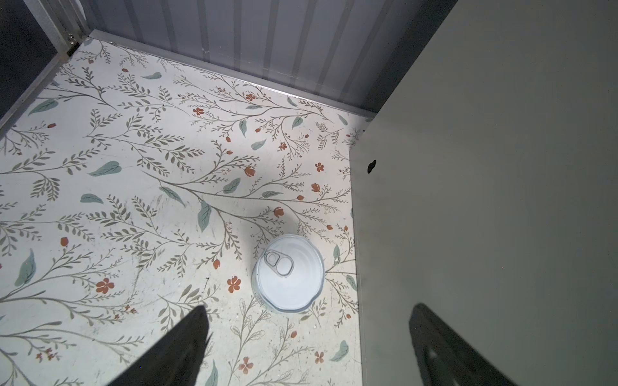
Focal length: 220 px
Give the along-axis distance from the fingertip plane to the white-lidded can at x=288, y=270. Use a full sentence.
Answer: To be level with the white-lidded can at x=288, y=270, the gripper must still advance 10.9 cm.
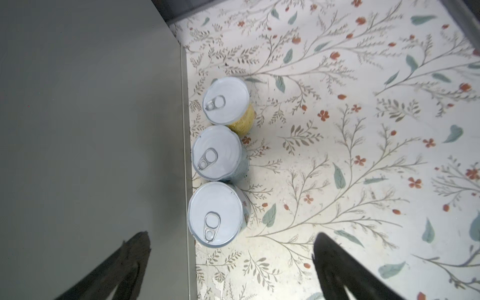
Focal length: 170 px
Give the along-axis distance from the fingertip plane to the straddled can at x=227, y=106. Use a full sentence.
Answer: To be level with the straddled can at x=227, y=106, the gripper must still advance 18.8 cm.
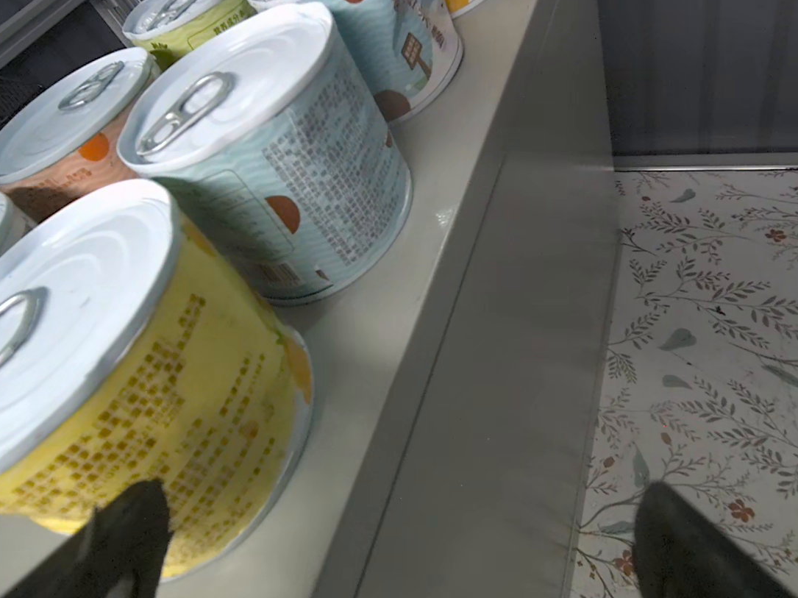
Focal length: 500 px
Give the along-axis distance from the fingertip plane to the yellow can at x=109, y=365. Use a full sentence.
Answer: To be level with the yellow can at x=109, y=365, the gripper must still advance 0.8 cm.
